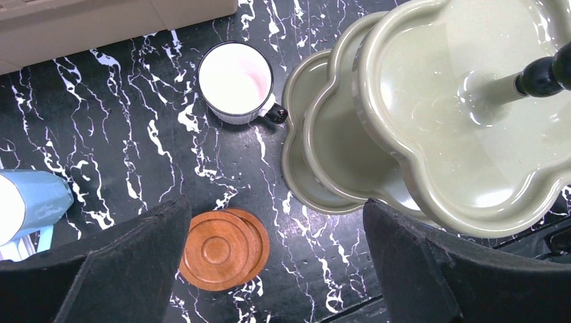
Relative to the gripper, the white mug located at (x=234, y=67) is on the left.
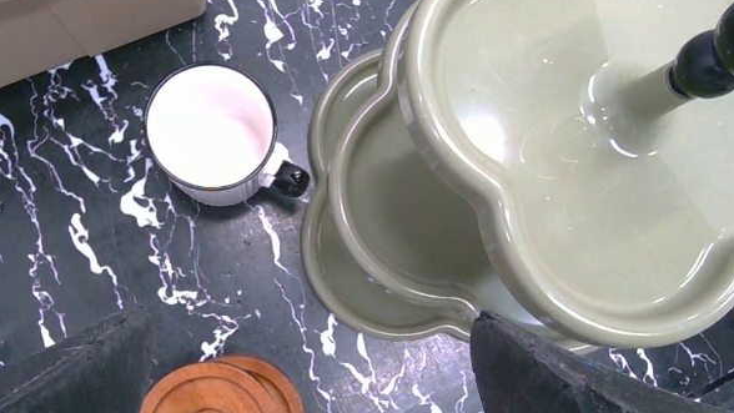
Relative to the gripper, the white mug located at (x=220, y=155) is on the left.
